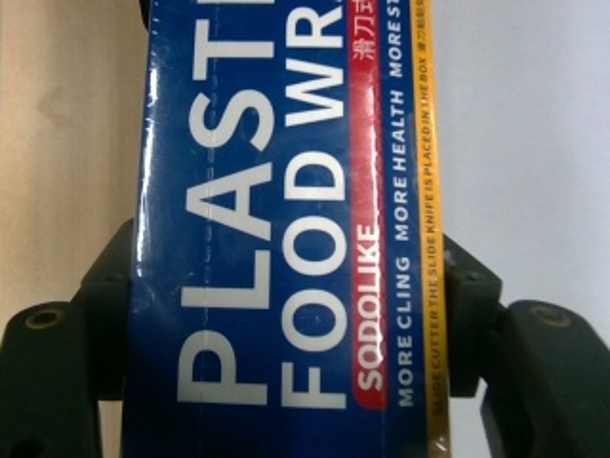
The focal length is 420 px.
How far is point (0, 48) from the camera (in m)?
0.18
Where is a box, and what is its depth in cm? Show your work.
Location: (286, 325)
Edges: (136, 229), (441, 229)
Apparent span = 441 − 136 = 305 px
Physical span ≈ 5.4 cm
Distance = focal length × physical span / apparent span = 420 × 5.4 / 305 = 7.4 cm
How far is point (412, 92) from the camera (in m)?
0.07
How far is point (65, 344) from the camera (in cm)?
6.3
